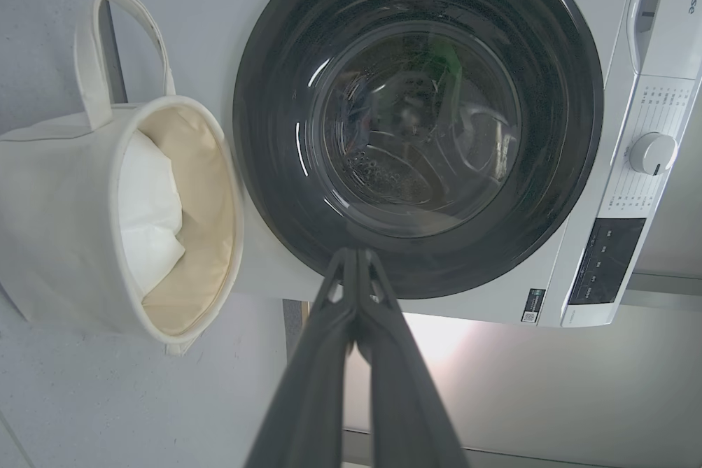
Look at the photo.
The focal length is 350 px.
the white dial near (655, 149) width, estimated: 0.054 meters
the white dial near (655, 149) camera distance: 0.437 meters
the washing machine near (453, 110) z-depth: 0.487 meters
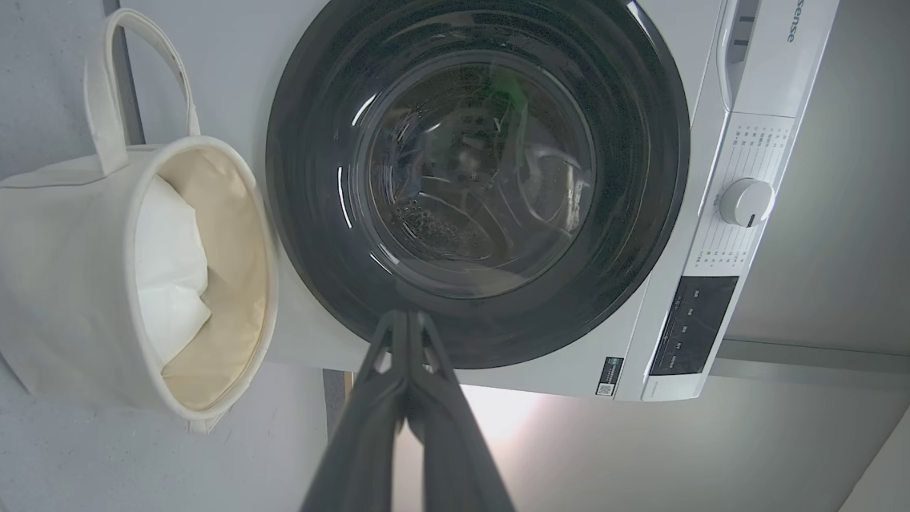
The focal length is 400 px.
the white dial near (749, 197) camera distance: 0.437 meters
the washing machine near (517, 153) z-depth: 0.489 meters
